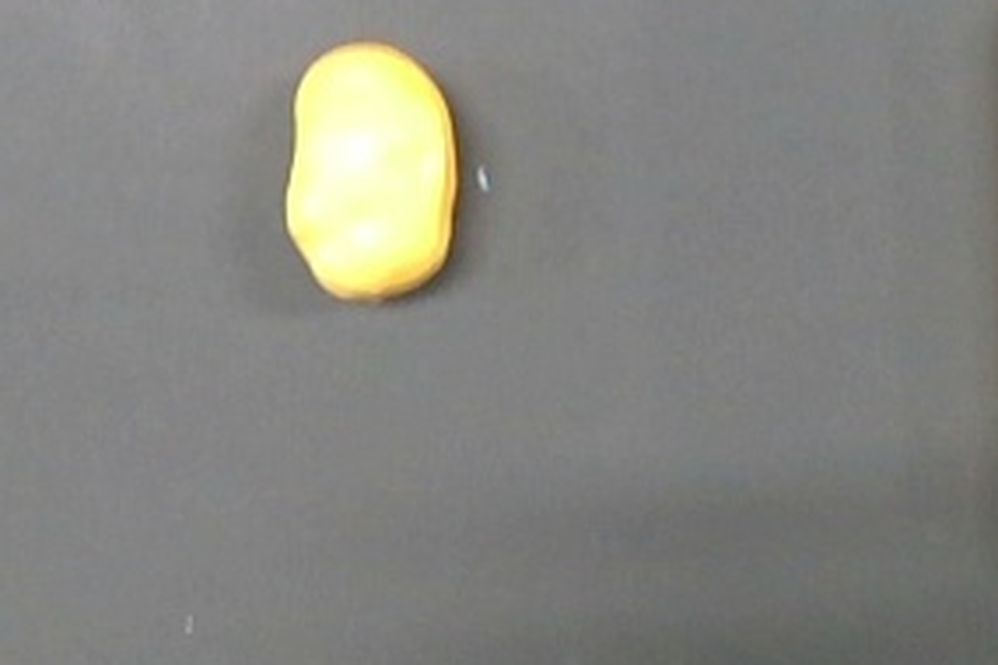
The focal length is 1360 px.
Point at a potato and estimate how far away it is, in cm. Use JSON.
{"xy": [379, 173], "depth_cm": 49.7}
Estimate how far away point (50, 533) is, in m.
0.562
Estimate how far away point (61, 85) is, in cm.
54.4
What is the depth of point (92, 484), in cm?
55.9
